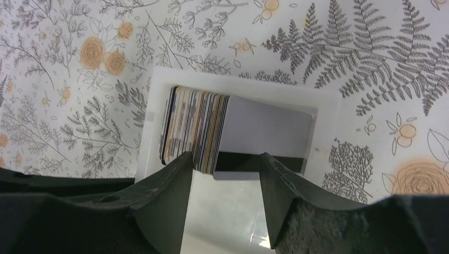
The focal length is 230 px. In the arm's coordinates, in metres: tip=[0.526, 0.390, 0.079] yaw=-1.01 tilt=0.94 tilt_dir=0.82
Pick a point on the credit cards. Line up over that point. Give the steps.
Credit cards: at (193, 127)
Where the gripper would land: (225, 157)
Gap right in the image ~ -0.021 m
Gap up in the image ~ 0.020 m
Image right, in the arm's axes = (cos(yaw), sin(yaw)) = (cos(-1.01), sin(-1.01)) = (0.532, -0.847)
Image up, in the arm's axes = (-sin(yaw), cos(yaw)) = (0.847, 0.532)
Move = gap right * image right + gap up * image up = -0.021 * (0.532, -0.847) + 0.020 * (0.847, 0.532) = (0.006, 0.028) m
New position = tip + move = (0.526, 0.390) + (0.006, 0.028) = (0.532, 0.418) m
Length of the move = sqrt(0.006**2 + 0.028**2) = 0.029 m
Lined up before moving (within 0.02 m)? 0.029 >= 0.02, so no
